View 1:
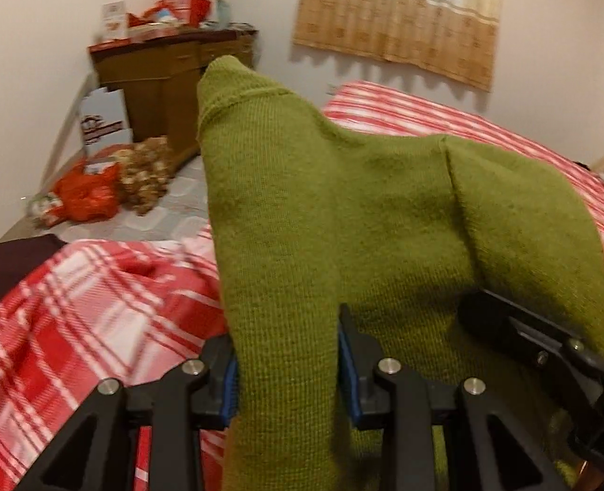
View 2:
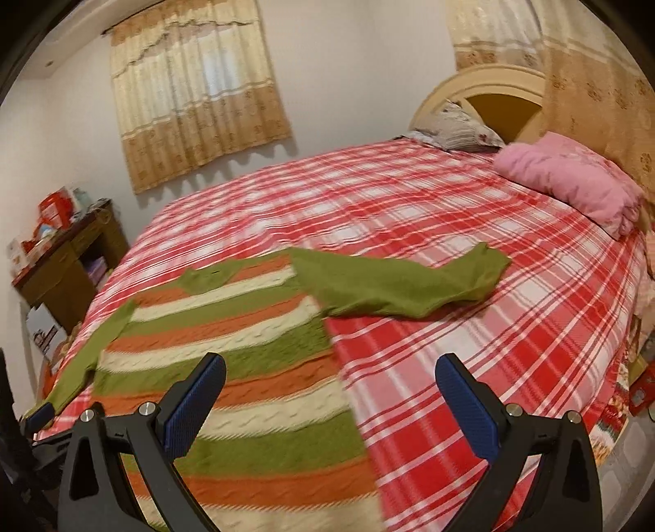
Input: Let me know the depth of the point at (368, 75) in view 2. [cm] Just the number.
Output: 179.6
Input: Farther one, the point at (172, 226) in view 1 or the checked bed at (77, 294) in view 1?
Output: point at (172, 226) in view 1
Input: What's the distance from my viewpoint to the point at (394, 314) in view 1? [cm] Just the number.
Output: 10.8
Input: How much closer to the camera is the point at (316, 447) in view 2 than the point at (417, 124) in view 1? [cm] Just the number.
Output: 54.2
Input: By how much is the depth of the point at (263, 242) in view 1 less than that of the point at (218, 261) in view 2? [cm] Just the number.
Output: 43.4
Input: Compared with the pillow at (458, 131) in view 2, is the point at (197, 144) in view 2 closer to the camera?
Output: no
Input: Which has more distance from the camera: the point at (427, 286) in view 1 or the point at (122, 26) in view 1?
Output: point at (122, 26) in view 1
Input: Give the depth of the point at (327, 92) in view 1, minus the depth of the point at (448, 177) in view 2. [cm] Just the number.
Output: 128.8
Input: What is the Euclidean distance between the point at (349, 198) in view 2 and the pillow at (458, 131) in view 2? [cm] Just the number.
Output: 88.2
